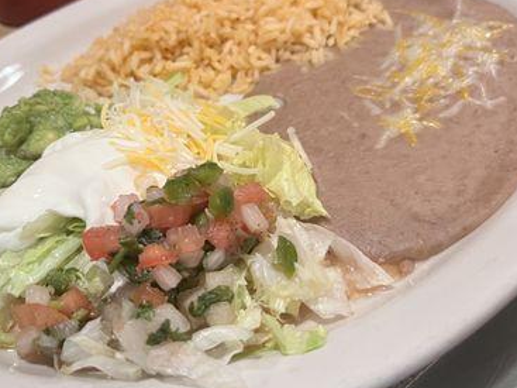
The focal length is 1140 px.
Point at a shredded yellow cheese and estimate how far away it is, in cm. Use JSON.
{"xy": [172, 129], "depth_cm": 40.3}
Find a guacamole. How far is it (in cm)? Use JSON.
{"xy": [13, 140], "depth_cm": 42.3}
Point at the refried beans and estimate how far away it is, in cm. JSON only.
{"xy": [441, 158], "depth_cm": 39.0}
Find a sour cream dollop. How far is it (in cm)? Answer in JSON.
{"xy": [58, 191], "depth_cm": 38.3}
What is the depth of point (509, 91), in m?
0.41
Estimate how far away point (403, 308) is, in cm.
33.4
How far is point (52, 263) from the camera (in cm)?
37.2
